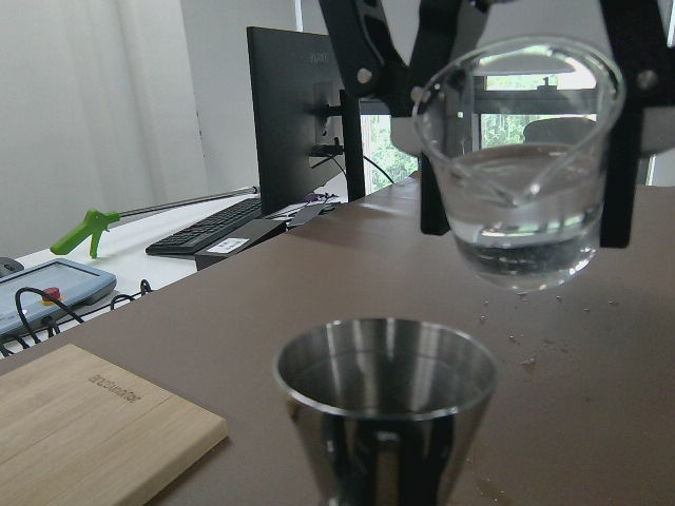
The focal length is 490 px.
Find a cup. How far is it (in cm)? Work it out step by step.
Position in the image: (514, 120)
Opposite edges: (488, 280), (530, 37)
Size in pixels = sqrt((530 - 488)^2 + (280 - 37)^2) = 247 px
Real size ≈ 6.7 cm
Depth = focal length * real size / size in pixels = 490 * 6.7 / 247 = 13.3 cm
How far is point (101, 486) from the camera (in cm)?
33.4
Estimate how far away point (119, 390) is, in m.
0.44
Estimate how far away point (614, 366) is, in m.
0.45
